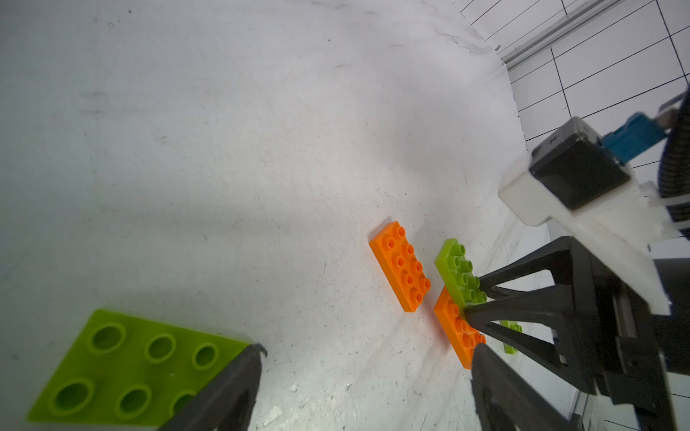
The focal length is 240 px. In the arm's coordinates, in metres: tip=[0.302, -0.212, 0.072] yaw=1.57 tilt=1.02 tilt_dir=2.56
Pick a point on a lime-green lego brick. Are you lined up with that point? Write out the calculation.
Lime-green lego brick: pixel (135, 367)
Where the gripper would land if it went straight down: (288, 337)
Offset right in the picture ≈ -0.064 m
Offset up in the picture ≈ -0.003 m
Picture right, in the arm's axes = (cos(yaw), sin(yaw)) = (cos(1.57), sin(1.57)) = (0.001, 1.000)
Picture up, in the arm's axes = (-sin(yaw), cos(yaw)) = (-1.000, 0.001)
Move = offset right * picture right + offset up * picture up = -0.064 * (0.001, 1.000) + (-0.003) * (-1.000, 0.001) = (0.003, -0.064) m
Target = tip + move = (0.302, -0.212) + (0.003, -0.064) = (0.305, -0.276) m
Length of the move = sqrt(0.003^2 + (-0.064)^2) = 0.064 m
Lined up (within 0.02 m)? 0.064 >= 0.02, so no
